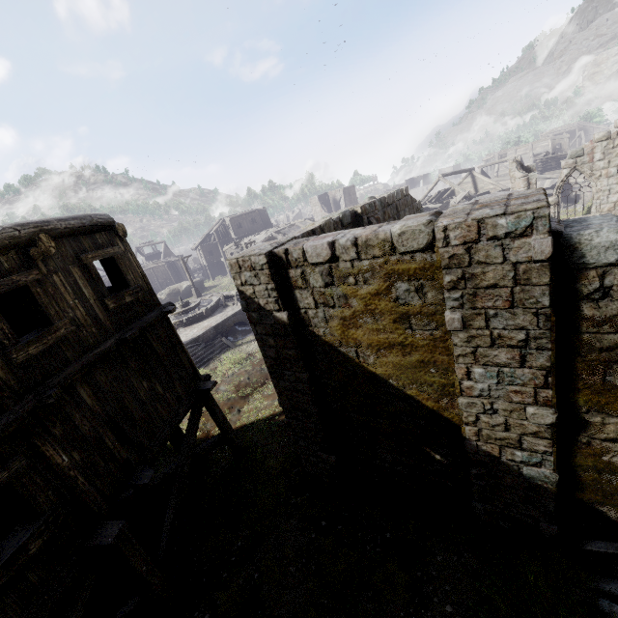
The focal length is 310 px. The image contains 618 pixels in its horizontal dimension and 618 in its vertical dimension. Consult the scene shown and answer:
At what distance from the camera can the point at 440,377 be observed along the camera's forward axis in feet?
18.9

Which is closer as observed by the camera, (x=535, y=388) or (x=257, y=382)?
(x=535, y=388)

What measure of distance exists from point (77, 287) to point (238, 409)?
423 inches

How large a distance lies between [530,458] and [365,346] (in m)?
3.32

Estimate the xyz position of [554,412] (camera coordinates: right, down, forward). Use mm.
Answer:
(3675, 1552, 4621)

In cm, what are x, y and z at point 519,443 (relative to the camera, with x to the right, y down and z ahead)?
(353, 227, 520)

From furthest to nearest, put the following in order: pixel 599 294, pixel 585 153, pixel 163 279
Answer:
pixel 163 279 > pixel 585 153 > pixel 599 294

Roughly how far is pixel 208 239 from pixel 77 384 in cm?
5077

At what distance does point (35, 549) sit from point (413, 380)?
714cm

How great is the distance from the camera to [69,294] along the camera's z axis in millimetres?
6816

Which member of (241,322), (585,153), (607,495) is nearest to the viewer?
(607,495)

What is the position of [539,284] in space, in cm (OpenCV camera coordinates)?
(301, -32, 404)

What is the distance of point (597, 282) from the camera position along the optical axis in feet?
13.1

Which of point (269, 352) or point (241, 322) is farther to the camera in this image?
point (241, 322)

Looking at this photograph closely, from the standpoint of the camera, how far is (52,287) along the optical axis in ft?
21.4

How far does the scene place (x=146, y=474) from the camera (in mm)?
7000

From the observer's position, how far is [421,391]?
6.19m

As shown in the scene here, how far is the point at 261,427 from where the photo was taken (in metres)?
13.7

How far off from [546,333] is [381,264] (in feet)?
8.43

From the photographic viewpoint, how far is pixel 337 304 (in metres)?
6.36

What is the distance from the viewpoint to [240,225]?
5097 centimetres

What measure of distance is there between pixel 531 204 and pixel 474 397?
3135mm

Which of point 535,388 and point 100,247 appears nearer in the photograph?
point 535,388
